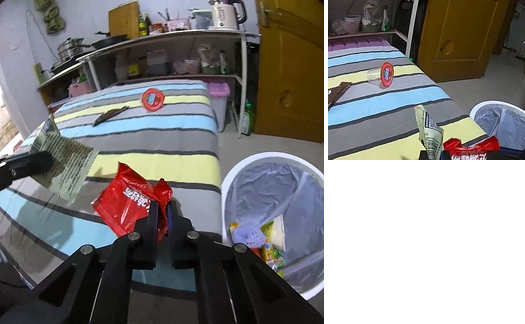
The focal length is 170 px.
- 3D dist point <357, 117> to point <475, 80>: 5ft.
- 3D dist point <447, 25> to the pale wrapper at <430, 139>: 4ft.
- 3D dist point <485, 8> to point <449, 61>: 2ft.
- 3D dist point <369, 102> to point <512, 77>: 7ft.
- depth reading for point <447, 25>: 4ft.
